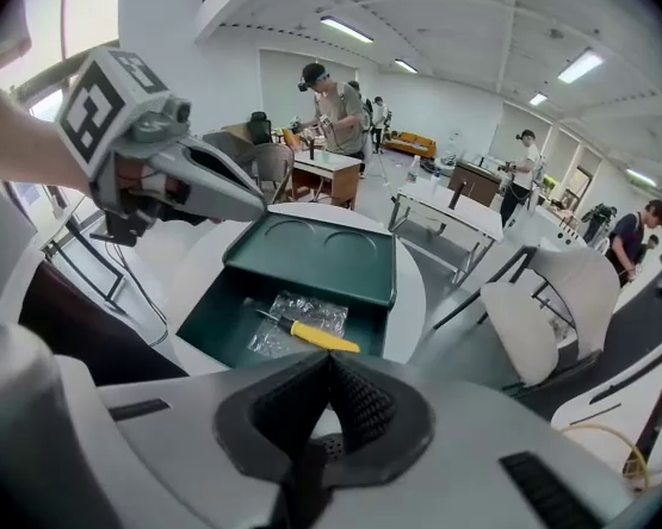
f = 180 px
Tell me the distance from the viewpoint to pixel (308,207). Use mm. 496 mm
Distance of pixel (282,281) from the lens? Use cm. 23.9 cm
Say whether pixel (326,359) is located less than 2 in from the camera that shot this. no
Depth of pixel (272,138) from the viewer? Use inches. 131.6 in
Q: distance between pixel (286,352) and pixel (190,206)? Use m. 0.200 m
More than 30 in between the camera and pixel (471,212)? yes
